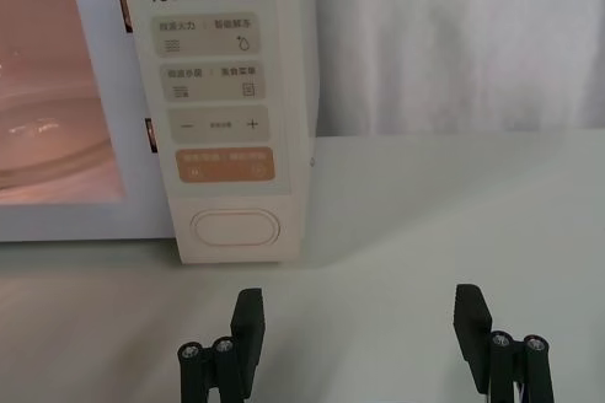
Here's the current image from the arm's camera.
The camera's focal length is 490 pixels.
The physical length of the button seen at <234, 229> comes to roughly 0.06 meters.
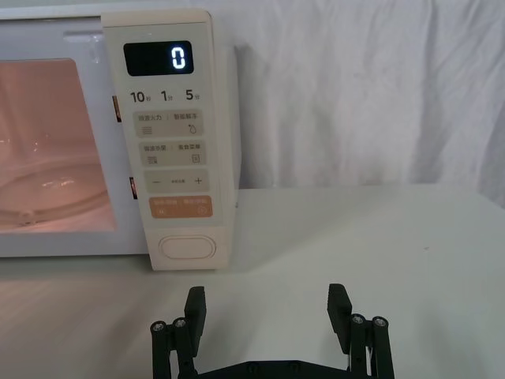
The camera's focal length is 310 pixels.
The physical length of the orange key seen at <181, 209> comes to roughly 0.06 meters.
